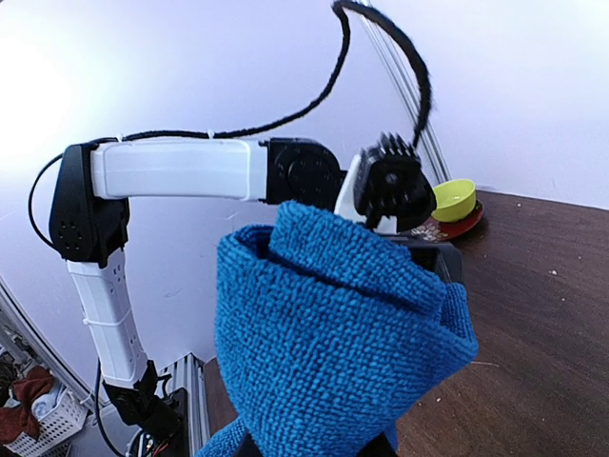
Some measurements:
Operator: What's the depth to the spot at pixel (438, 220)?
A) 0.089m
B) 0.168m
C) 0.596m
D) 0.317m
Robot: C
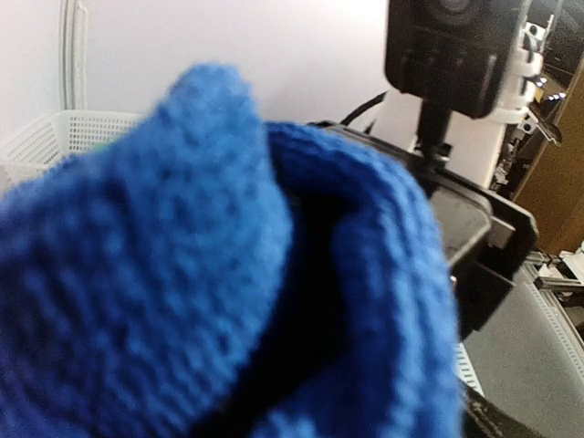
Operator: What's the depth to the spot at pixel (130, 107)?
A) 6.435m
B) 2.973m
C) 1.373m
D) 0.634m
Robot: D
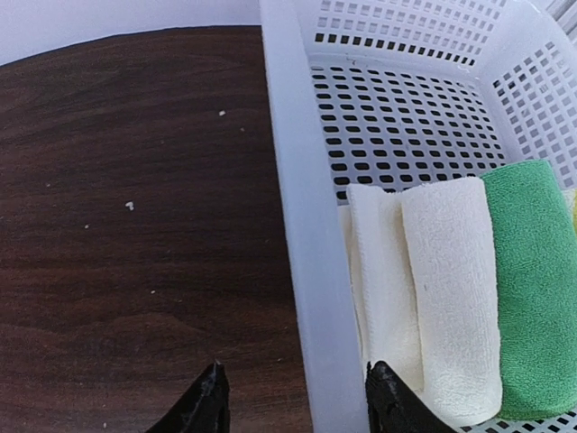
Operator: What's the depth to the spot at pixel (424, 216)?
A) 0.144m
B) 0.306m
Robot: A
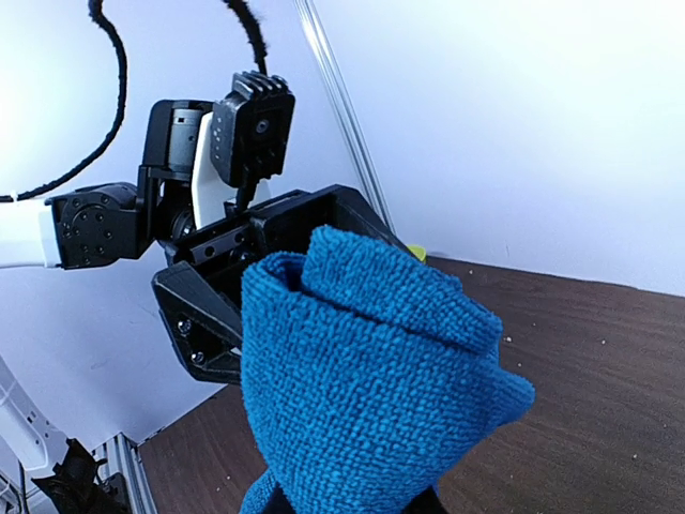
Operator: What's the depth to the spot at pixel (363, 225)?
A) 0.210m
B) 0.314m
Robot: A
